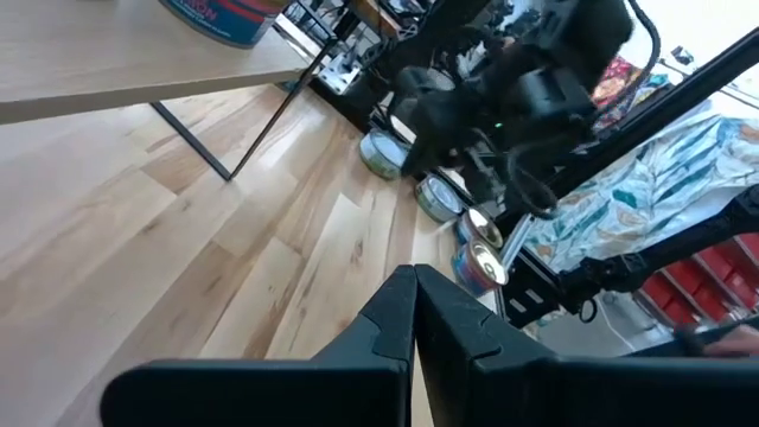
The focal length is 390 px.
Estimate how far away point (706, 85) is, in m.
0.57
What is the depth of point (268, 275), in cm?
34.9
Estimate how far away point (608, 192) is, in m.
2.90
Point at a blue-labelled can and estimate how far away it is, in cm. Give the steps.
Position in the image: (478, 268)
Opposite edges: (465, 245), (488, 291)
Span in the image = √((488 - 465)² + (291 - 245)²) = 51 px
Real span ≈ 7.8 cm
Distance from the camera = focal length · real span / span in the image = 390 · 7.8 / 51 = 59.6 cm
